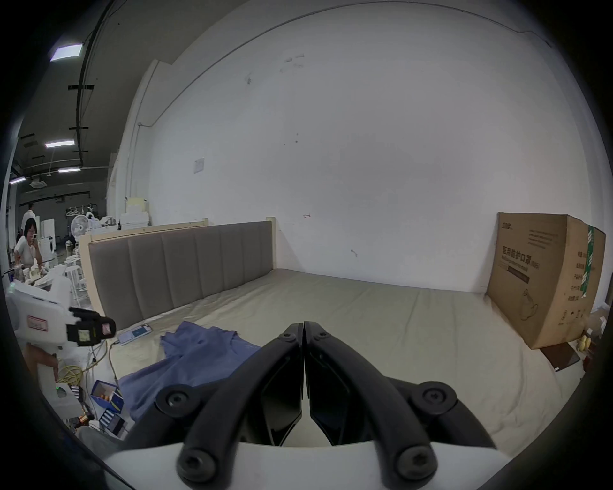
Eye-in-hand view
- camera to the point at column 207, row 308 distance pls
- Approximately 71.0 centimetres.
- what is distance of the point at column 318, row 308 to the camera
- Approximately 76.5 centimetres.
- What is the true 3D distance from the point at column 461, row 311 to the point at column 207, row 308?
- Approximately 117.7 centimetres.
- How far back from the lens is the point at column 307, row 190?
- Approximately 119.9 centimetres.
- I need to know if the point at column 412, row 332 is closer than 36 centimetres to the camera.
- No.
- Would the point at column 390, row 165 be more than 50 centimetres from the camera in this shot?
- Yes.
